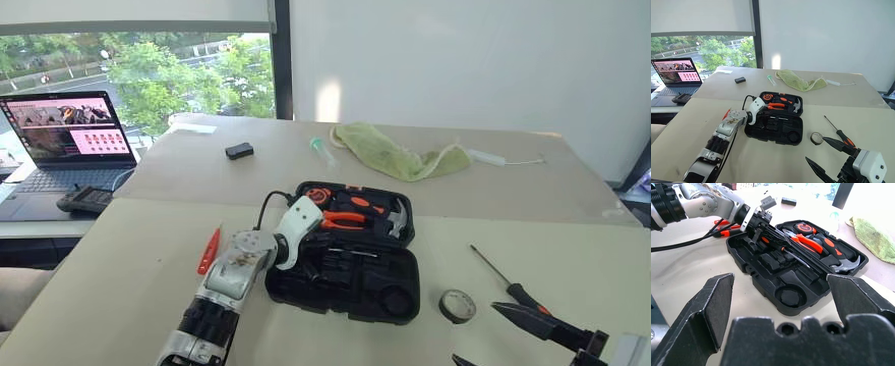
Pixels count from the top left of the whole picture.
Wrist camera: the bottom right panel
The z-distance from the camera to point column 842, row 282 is 8 cm.
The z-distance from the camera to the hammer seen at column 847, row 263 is 35 cm.
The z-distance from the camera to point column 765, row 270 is 32 cm.
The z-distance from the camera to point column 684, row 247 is 36 cm.
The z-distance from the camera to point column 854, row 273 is 34 cm.
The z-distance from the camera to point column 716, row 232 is 38 cm.
